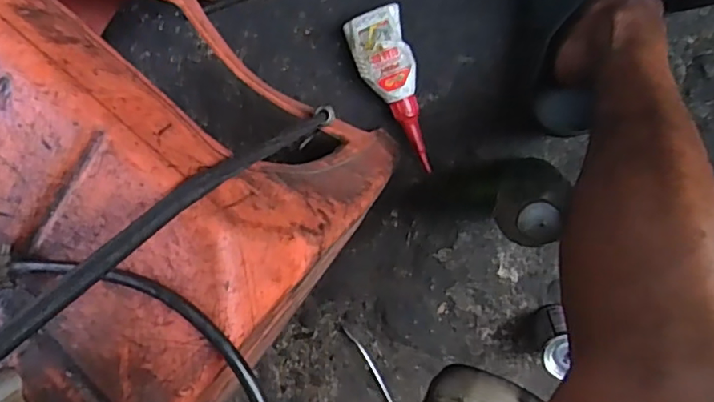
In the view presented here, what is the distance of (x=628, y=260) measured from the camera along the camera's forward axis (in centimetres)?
32.5

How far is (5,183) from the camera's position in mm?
207

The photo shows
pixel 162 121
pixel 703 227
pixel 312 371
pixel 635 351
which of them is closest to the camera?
pixel 162 121

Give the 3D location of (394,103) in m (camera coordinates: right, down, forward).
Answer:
(0.040, -0.108, 0.598)

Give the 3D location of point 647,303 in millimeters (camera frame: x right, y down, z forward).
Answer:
(149, 52, 298)

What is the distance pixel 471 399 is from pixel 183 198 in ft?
0.966

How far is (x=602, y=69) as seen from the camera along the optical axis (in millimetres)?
496

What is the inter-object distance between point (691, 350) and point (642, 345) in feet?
0.064

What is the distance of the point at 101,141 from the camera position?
0.199 meters

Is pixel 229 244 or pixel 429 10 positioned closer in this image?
pixel 229 244

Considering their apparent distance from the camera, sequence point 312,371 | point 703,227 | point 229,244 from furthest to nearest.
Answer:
point 312,371 > point 703,227 > point 229,244

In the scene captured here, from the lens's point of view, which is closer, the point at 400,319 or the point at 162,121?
the point at 162,121

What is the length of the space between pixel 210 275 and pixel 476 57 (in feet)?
1.575

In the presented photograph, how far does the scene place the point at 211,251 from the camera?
201mm

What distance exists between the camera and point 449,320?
653 millimetres

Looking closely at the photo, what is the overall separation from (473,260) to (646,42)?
28.7cm

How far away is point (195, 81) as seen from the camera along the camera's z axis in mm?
642

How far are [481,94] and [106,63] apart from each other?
46.1cm

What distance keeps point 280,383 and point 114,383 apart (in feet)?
1.663

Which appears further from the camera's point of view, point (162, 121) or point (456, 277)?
point (456, 277)

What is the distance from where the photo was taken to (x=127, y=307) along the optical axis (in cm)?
21.1

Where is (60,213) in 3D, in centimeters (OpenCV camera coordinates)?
(-11.8, 0.5, 20.9)

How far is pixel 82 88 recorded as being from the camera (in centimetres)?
20.3
